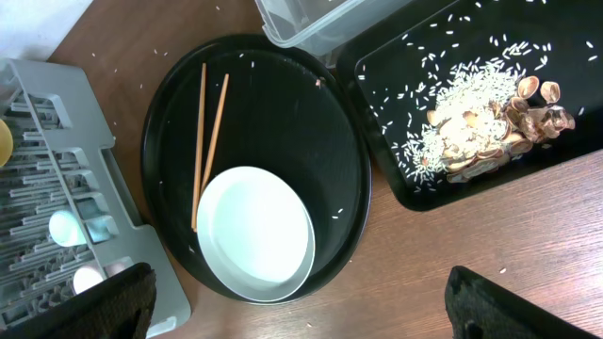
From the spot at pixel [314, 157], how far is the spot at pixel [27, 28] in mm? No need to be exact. 545 millimetres
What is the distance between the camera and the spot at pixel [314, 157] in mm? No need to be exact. 380 millimetres
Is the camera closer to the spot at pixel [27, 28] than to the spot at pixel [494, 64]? No
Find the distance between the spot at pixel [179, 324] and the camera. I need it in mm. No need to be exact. 497 millimetres
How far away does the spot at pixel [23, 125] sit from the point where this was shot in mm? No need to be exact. 528 millimetres
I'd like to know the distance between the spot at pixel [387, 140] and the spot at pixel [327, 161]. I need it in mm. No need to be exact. 75 millimetres
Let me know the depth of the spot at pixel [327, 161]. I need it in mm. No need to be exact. 373 millimetres
